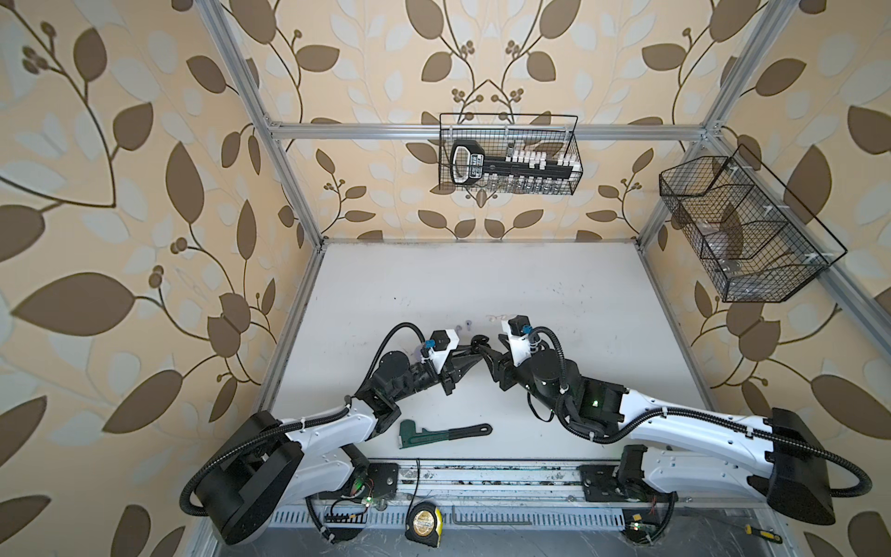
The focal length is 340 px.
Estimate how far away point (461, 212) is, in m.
1.163
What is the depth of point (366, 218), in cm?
119.6
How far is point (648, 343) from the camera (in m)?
0.981
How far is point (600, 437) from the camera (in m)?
0.535
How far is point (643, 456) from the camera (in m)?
0.648
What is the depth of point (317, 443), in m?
0.491
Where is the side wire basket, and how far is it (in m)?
(732, 221), 0.816 m
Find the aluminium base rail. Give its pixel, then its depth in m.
(491, 495), 0.743 m
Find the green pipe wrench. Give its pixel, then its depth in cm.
(407, 437), 80.1 cm
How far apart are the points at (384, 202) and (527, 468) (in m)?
0.877
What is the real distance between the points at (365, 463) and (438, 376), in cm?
21.3
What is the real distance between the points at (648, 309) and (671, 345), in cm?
12.4
